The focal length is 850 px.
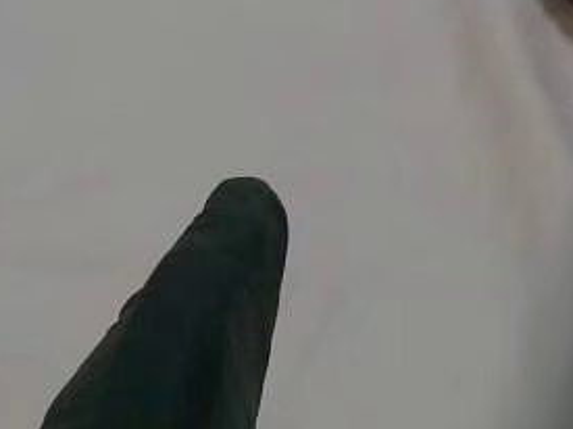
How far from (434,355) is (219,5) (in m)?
0.246

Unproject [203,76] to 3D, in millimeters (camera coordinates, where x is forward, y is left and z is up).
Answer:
(430, 41, 70)

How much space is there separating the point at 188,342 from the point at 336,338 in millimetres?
256

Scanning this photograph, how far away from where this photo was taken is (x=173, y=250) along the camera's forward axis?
87 millimetres

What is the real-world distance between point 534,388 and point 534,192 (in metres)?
0.104

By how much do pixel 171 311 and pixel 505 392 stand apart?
258 mm

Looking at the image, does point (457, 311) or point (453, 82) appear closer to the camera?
point (457, 311)

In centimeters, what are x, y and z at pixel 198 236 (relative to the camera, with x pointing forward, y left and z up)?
(9.1, 0.9, -0.2)

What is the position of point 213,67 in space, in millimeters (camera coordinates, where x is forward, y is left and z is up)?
(435, 37, 76)

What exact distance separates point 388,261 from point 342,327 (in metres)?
0.039

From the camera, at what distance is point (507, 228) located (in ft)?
1.204

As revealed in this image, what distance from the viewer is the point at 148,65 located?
0.432 metres

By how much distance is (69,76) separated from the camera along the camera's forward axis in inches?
16.68

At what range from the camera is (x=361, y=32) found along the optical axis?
0.461 metres

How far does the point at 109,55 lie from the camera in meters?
0.438

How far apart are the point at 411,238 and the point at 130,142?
0.135 metres

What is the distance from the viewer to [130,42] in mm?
446

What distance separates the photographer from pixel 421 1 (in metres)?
0.485

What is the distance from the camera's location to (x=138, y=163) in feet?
1.261
